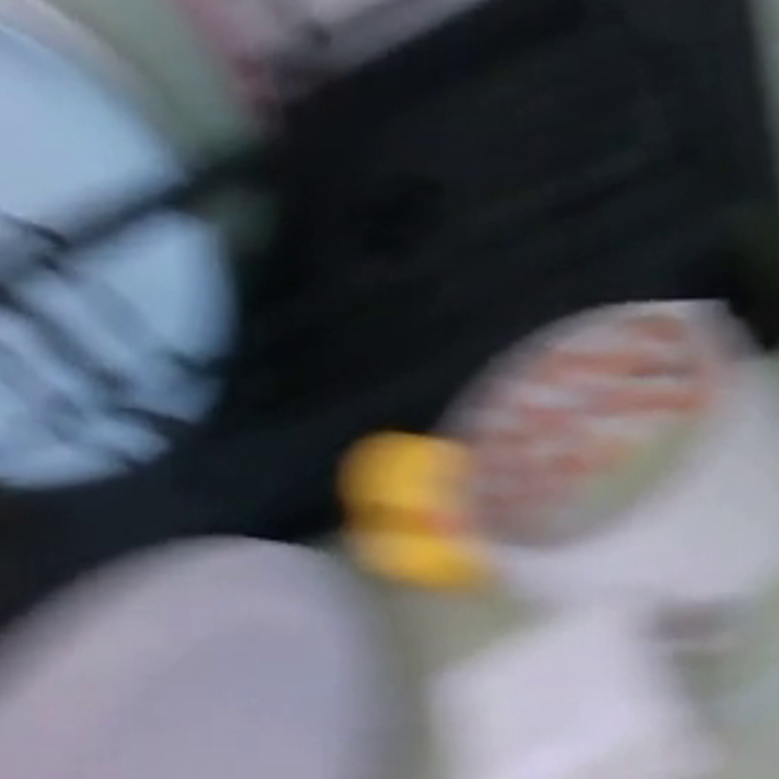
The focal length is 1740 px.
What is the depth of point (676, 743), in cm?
38.8
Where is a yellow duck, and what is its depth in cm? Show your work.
Location: (400, 478)
Endpoints: (398, 435), (423, 586)
Size in pixels = √((423 - 398)² + (586 - 435)²) = 153 px
True size ≈ 4.3 cm
Depth = focal length × true size / size in pixels = 1740 × 4.3 / 153 = 48.9 cm
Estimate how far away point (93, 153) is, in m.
0.573
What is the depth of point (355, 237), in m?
0.614
